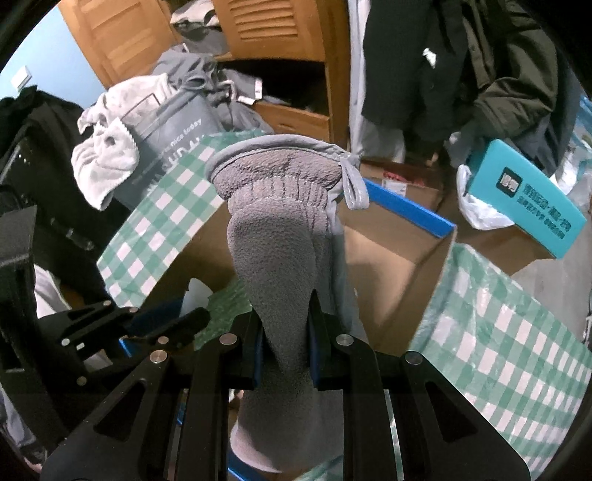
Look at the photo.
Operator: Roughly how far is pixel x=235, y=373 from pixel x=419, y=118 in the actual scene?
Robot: Around 55.1 centimetres.
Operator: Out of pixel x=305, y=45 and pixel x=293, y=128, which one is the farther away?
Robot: Pixel x=293, y=128.
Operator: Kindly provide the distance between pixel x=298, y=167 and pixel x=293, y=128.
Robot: Around 80.1 centimetres.
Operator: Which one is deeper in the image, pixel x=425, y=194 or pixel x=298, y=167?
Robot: Pixel x=425, y=194.
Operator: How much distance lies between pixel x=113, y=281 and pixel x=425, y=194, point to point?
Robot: Around 81.3 centimetres.
